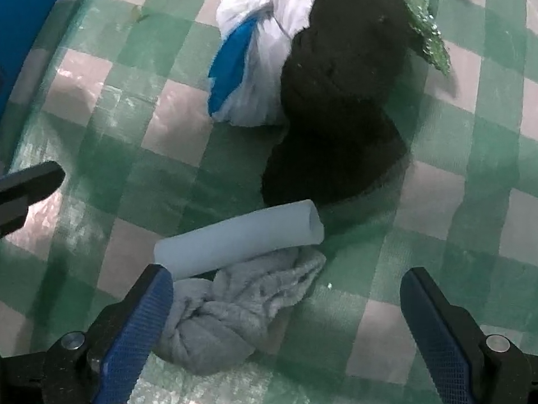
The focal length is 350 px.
On the screen, to get to the pale blue foam tube, which vertical direction does the grey crumpled cloth seen at x=234, y=313 need to take? Answer in JSON. -> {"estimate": "up"}
Is the measured width of the pale blue foam tube below 3.7 cm? Answer in JSON. -> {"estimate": true}
